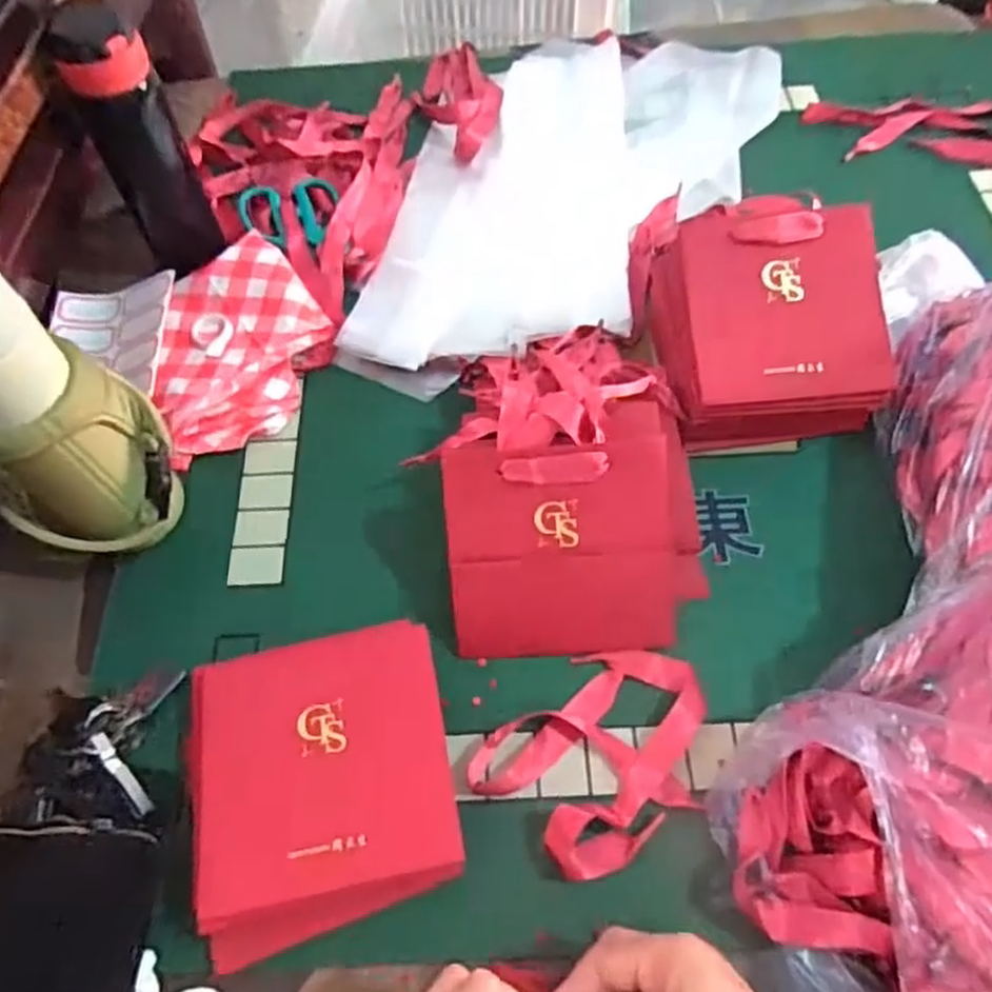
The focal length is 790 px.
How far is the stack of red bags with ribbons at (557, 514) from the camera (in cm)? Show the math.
Edges: (584, 326), (584, 656)
Real size: about 22.4 cm
Size in pixels = 656 - 326 = 330 px
Distance from the camera = focal length * real size / size in pixels = 790 * 22.4 / 330 = 53.6 cm
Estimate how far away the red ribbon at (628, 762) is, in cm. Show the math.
Edges: (543, 836), (703, 695)
Real size: about 13.0 cm
Size in pixels = sqrt((703 - 543)^2 + (836 - 695)^2) = 213 px
Distance from the camera = focal length * real size / size in pixels = 790 * 13.0 / 213 = 48.2 cm
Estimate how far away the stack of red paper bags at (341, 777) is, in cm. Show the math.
Edges: (420, 625), (217, 973)
Real size: about 23.4 cm
Size in pixels = sqrt((420 - 217)^2 + (973 - 625)^2) = 403 px
Distance from the camera = focal length * real size / size in pixels = 790 * 23.4 / 403 = 45.9 cm
